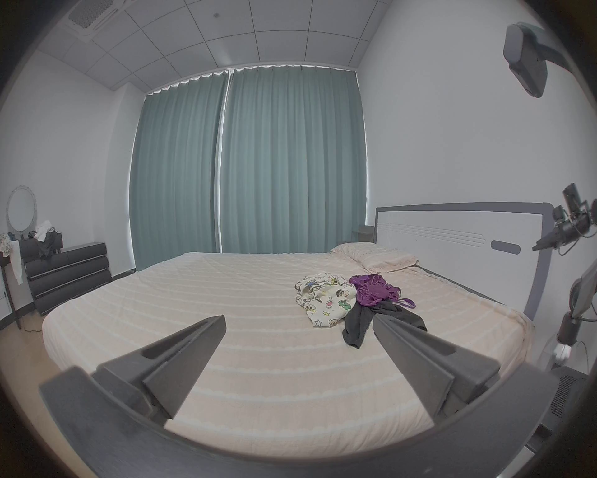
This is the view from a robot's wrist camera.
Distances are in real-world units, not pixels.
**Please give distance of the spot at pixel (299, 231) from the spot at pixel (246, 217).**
It's about 0.65 meters.

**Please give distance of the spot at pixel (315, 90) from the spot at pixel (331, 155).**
It's about 0.96 meters.

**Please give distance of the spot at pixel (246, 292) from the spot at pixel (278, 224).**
It's about 1.20 meters.

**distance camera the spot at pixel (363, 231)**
Close to 1.82 meters.

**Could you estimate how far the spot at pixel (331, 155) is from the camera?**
Somewhere near 1.78 meters.

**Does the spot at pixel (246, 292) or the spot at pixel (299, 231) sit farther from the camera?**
The spot at pixel (299, 231) is deeper.

